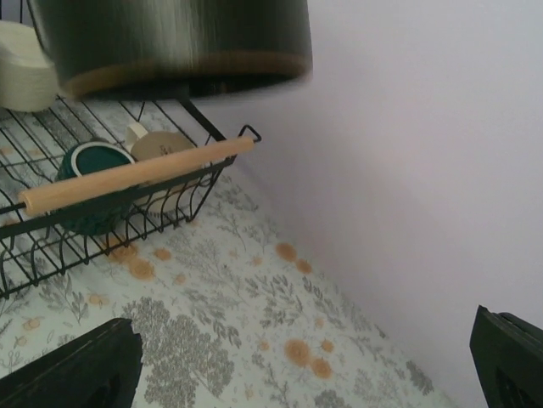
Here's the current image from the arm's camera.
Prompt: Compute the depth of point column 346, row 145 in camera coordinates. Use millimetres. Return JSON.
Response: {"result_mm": 542}

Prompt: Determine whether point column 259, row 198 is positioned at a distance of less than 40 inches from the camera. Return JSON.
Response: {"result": true}

